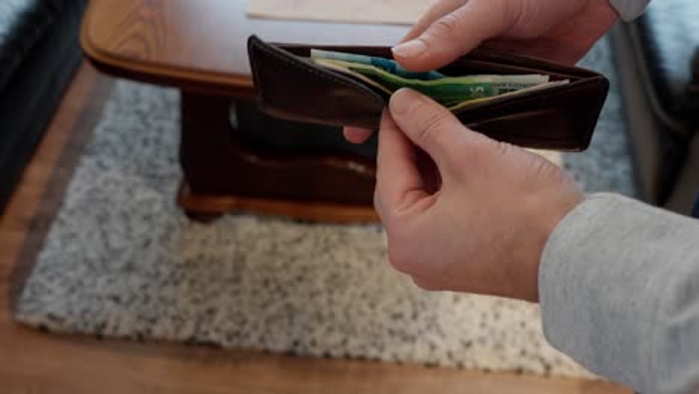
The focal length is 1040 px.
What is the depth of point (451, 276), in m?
0.544
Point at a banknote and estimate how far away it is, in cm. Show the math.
Location: (441, 85)
Endpoints: (312, 58), (548, 82)
Span in pixels = sqrt((548 - 312)^2 + (82 - 58)^2) = 237 px
Real span ≈ 12.5 cm
Depth = focal length * real span / span in pixels = 1040 * 12.5 / 237 = 54.9 cm
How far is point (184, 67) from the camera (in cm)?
73.8
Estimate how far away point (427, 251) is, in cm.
54.3
